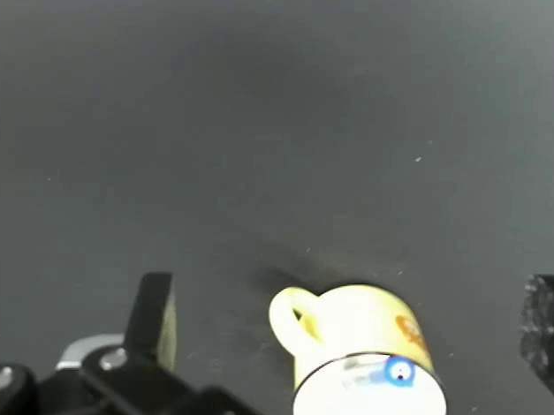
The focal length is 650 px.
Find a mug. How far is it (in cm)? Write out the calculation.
Pixel: (356, 319)
Edge pixels: (293, 367), (431, 359)
Size in pixels = √((431 − 293)² + (367 − 359)²) = 138 px
Actual size ≈ 9.0 cm
Distance from the camera = focal length × actual size ÷ size in pixels = 650 × 9.0 ÷ 138 = 42.4 cm
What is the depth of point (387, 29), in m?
0.381
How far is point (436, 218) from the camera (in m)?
0.435
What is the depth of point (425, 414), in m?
0.399
